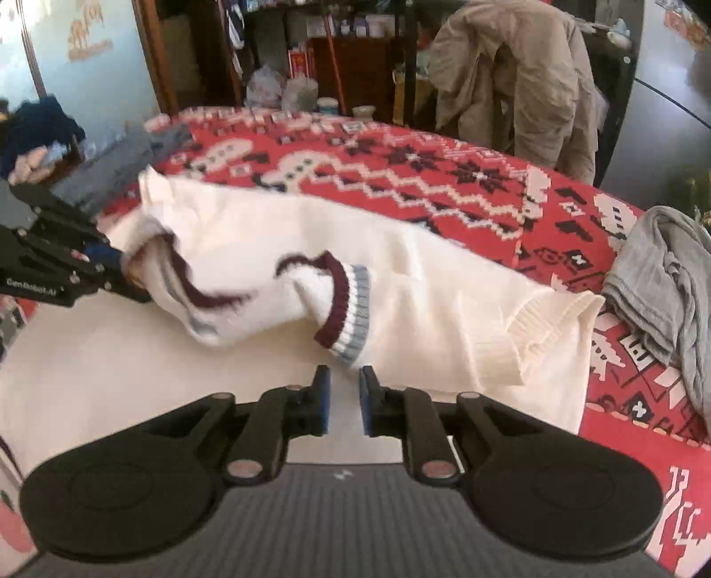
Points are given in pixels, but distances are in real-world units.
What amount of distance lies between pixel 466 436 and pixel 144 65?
2103mm

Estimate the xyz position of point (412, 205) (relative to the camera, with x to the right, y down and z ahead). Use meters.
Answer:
(0.064, -0.081, 0.294)

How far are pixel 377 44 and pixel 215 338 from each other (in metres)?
1.714

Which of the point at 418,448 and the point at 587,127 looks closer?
the point at 418,448

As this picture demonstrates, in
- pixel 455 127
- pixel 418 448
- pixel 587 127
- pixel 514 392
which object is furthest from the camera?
pixel 455 127

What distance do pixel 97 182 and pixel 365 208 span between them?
35.1cm

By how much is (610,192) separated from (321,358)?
1.510 m

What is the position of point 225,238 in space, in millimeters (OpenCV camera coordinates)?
(-97, -45, 260)

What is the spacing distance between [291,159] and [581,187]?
0.362 meters

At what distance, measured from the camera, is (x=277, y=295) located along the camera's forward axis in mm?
161

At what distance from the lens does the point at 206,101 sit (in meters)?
2.278

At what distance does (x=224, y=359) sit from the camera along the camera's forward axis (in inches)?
7.52

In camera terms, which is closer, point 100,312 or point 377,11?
point 100,312

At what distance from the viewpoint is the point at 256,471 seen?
2.15 inches

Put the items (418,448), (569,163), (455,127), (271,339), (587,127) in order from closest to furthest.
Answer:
(418,448), (271,339), (587,127), (569,163), (455,127)

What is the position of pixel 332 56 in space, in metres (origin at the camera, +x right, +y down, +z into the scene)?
(-0.051, -1.214, 1.379)

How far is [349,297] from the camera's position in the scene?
0.170 m

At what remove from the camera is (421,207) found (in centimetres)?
29.2

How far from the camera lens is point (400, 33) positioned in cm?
125.9

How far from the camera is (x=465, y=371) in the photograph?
0.516 ft

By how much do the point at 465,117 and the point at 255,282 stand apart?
3.268 feet

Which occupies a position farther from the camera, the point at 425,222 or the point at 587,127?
the point at 587,127

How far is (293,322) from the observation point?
0.680 ft
